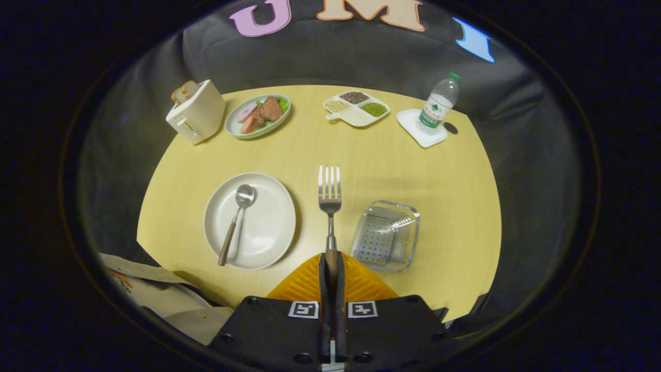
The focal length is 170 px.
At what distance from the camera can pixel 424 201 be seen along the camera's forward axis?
33.4 centimetres

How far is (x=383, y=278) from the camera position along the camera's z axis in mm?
275

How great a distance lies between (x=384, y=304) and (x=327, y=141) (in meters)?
0.393

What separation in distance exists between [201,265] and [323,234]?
32.4 centimetres

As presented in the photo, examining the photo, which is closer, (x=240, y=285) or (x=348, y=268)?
(x=348, y=268)

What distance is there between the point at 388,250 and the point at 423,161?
0.255m

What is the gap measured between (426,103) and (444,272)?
458mm

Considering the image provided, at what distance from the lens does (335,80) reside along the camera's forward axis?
0.518 meters

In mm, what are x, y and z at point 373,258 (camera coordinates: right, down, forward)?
(73, 136, 280)

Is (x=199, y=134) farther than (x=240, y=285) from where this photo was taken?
Yes

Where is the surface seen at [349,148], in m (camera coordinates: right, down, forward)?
(0.039, -0.121, 0.386)

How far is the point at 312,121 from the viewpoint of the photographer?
42.4cm

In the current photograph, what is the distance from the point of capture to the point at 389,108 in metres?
0.422

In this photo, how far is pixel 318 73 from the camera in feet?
1.612

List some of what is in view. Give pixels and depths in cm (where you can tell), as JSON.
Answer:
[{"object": "fork", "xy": [329, 206], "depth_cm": 15.4}, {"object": "pale wooden table", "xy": [392, 170], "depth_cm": 36.2}, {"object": "water bottle", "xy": [439, 103]}, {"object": "cutlery holder", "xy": [386, 236], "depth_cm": 29.6}, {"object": "spoon", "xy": [235, 221], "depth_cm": 30.7}, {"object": "white square coaster", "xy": [413, 129], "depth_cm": 39.9}]

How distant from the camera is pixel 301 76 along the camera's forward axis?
513mm

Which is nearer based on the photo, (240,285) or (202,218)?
(240,285)

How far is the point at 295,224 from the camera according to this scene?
29.9 centimetres
